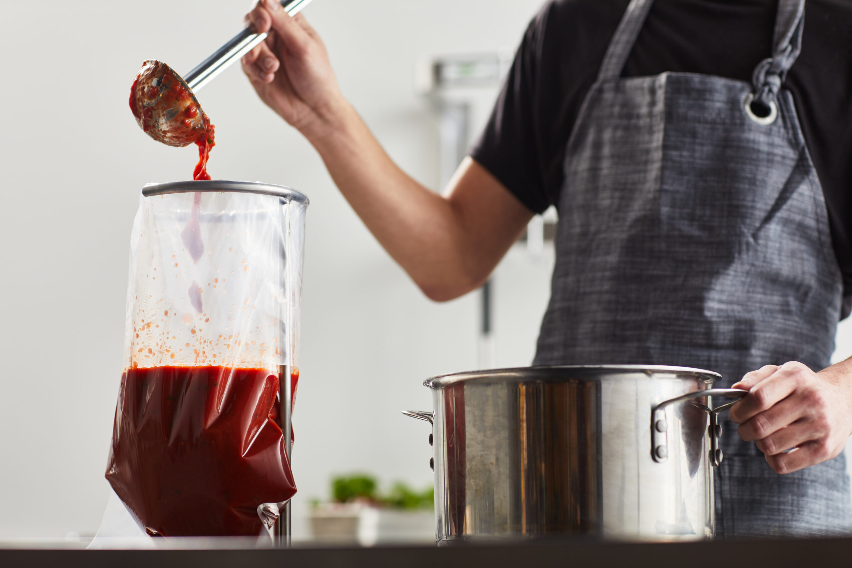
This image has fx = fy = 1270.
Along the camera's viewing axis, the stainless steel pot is 1.19 m out.
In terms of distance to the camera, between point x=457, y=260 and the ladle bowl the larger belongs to point x=457, y=260.
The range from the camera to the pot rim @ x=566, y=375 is 1.19 m.
